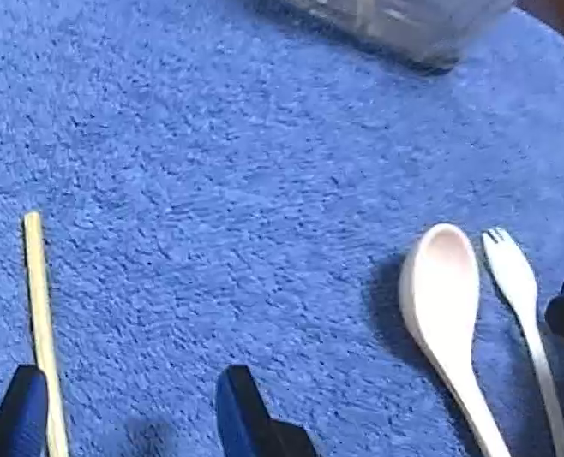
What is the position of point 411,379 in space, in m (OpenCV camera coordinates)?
(0.053, 0.058, 0.199)

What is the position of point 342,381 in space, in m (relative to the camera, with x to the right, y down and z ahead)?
(0.024, 0.054, 0.186)

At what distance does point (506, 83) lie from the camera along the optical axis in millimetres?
338

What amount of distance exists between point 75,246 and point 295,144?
0.105 meters

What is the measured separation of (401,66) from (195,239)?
174mm

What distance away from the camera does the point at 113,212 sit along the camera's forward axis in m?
0.177

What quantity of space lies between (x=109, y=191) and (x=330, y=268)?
0.089m

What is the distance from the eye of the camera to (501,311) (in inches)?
9.34

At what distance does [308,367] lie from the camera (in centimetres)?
18.2

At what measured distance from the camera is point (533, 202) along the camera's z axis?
0.288 metres

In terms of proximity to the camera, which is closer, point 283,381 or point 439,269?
point 283,381

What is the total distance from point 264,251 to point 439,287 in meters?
0.071

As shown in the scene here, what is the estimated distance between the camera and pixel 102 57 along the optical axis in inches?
8.10

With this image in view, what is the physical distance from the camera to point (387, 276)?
0.707 ft

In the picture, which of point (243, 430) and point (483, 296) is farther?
point (483, 296)

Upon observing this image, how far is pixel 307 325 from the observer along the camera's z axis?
189 mm

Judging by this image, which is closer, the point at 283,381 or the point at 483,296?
the point at 283,381

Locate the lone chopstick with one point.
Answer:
[55,418]
